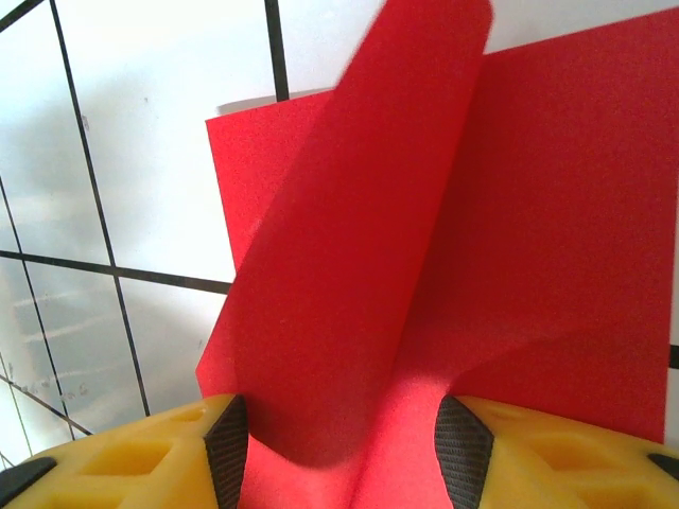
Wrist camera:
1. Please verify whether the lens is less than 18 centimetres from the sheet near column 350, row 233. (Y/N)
Y
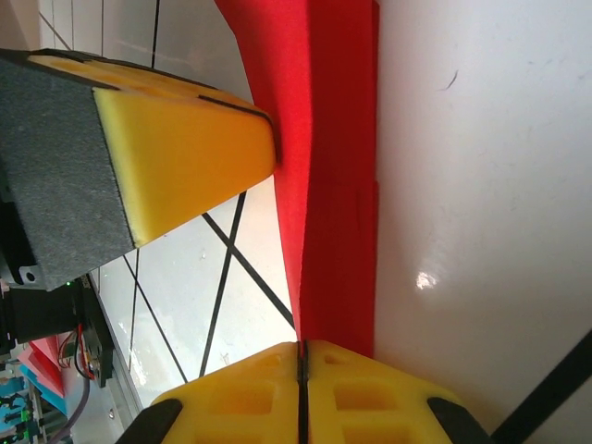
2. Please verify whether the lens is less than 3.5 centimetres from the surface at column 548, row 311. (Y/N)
N
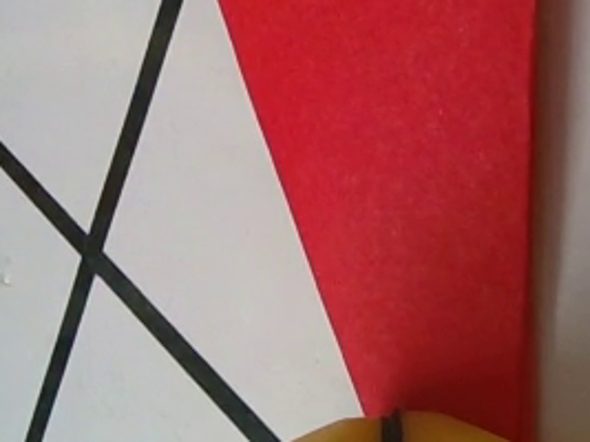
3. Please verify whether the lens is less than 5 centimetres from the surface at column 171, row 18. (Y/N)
N
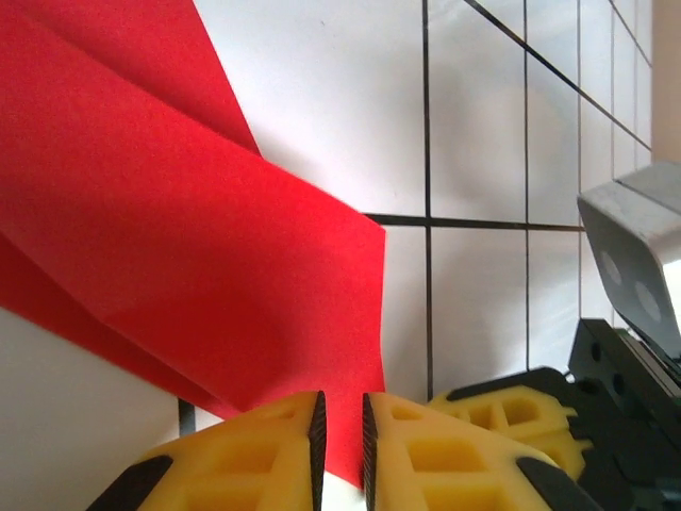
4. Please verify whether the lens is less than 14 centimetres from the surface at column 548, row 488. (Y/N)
Y
